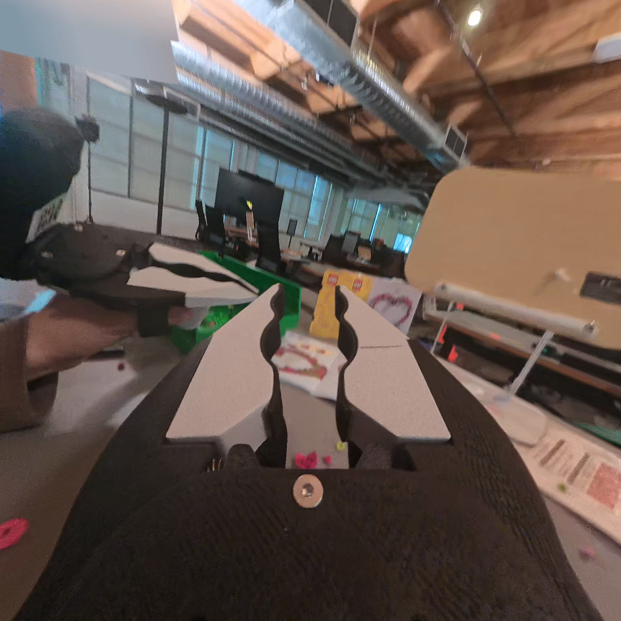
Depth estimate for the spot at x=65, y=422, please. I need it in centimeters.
~22.5 centimeters
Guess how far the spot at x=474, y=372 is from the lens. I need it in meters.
~2.845 meters
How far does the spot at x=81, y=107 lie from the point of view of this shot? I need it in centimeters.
~486.6 centimeters
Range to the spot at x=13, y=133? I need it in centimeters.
~13.5 centimeters
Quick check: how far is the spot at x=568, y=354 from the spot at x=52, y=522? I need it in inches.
~69.4 inches
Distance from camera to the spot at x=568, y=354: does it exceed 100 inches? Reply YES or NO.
NO
